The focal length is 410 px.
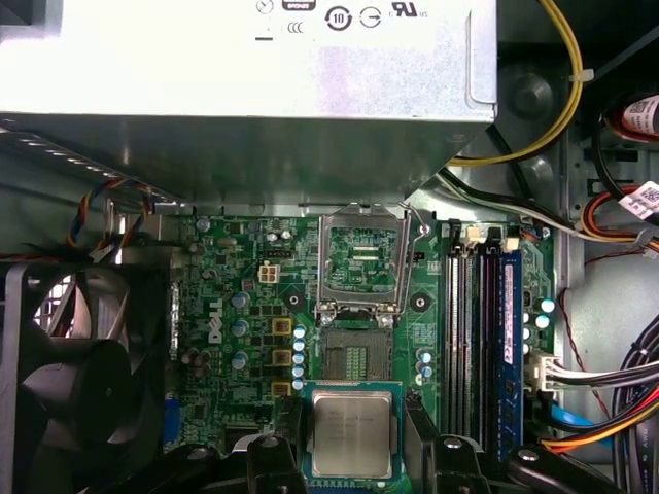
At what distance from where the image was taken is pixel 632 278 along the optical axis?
0.256 meters

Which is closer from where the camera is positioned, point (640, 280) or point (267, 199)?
point (267, 199)

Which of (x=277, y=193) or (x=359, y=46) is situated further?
(x=277, y=193)

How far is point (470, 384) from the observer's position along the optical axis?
0.239 meters

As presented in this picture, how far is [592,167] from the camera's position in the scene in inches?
9.87

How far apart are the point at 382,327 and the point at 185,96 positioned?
0.176 m

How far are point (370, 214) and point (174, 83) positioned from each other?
12.7 cm

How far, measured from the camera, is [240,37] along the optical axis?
0.104m

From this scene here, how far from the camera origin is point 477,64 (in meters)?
0.104

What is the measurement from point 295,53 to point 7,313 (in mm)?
98

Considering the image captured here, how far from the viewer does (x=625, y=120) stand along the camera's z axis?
19.6 centimetres

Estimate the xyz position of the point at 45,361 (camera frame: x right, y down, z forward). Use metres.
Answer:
(-0.086, 0.033, 0.122)

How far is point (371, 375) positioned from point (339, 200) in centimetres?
10.5

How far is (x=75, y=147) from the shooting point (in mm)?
133

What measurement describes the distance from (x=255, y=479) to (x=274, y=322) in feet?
0.489

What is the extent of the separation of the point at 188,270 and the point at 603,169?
0.225 meters

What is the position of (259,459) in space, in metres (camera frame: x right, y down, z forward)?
(-0.017, 0.051, 0.100)

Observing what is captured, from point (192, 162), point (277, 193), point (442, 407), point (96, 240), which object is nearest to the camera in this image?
point (192, 162)

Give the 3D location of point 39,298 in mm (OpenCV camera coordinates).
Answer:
(-78, 13, 108)

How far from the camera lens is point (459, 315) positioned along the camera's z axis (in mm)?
240

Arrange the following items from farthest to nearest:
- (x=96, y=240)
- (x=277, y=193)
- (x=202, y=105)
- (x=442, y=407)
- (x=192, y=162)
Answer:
(x=442, y=407)
(x=277, y=193)
(x=96, y=240)
(x=192, y=162)
(x=202, y=105)

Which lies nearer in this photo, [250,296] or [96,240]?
[96,240]

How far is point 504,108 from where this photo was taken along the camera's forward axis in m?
0.259
